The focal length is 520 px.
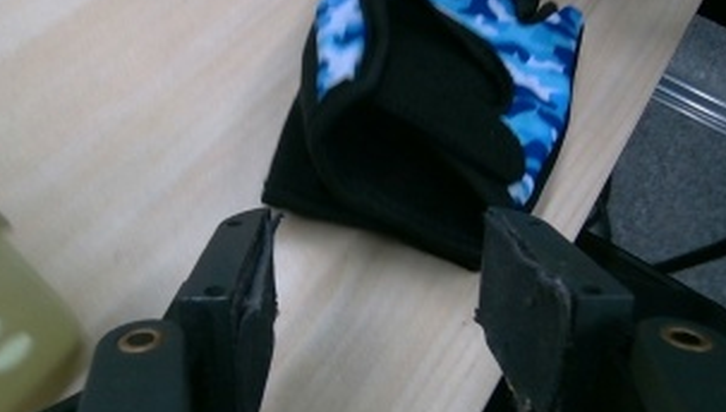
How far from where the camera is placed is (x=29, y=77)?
169 mm

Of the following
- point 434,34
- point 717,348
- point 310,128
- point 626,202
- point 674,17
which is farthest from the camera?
point 626,202

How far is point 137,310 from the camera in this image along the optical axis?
137 millimetres

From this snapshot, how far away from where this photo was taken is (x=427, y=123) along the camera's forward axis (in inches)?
5.33

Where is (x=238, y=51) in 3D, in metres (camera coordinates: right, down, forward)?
(-0.046, -0.056, 0.187)

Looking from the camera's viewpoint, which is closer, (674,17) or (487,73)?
(487,73)

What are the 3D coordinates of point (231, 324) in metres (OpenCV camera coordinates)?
(-0.017, 0.015, 0.067)

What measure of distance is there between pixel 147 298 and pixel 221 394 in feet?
0.263

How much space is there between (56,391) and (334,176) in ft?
0.290

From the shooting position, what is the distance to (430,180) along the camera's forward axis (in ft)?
0.483

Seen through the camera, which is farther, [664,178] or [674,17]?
[664,178]

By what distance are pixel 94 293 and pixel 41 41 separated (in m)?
0.100

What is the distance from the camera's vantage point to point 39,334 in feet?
0.371

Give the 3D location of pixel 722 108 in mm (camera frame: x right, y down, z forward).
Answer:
(854, -231, 1275)

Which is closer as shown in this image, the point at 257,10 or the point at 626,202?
the point at 257,10

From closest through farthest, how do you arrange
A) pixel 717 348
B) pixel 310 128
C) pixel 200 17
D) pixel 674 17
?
pixel 717 348 → pixel 310 128 → pixel 200 17 → pixel 674 17

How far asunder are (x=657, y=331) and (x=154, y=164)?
0.464 ft

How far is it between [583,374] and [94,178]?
0.143m

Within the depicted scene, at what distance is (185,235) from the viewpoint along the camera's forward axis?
5.88 inches

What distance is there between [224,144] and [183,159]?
0.045 feet

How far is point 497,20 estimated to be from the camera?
0.180 metres

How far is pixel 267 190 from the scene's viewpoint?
0.495 ft

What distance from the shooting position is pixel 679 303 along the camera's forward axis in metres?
0.274
